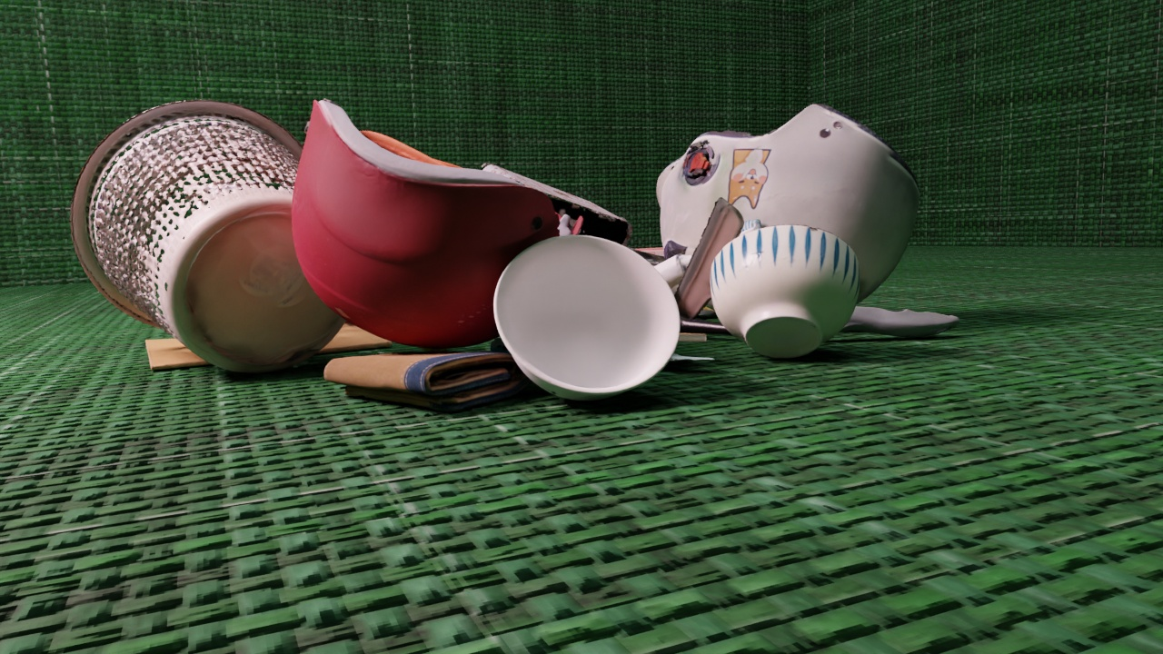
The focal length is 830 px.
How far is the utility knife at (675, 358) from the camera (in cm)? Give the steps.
Edges: (490, 342), (704, 361)
Physical size parallel to the image plane: about 17.1 cm
Size in the image = sqrt((704 - 490)^2 + (361 - 342)^2) = 215 px
Depth = focal length * physical size / size in the image = 830 * 17.1 / 215 = 66.0 cm
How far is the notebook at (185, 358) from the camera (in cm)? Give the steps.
Edges: (147, 355), (380, 338)
Physical size parallel to the image plane: about 23.2 cm
Size in the image = sqrt((380 - 147)^2 + (355 - 338)^2) = 234 px
Depth = focal length * physical size / size in the image = 830 * 23.2 / 234 = 82.3 cm
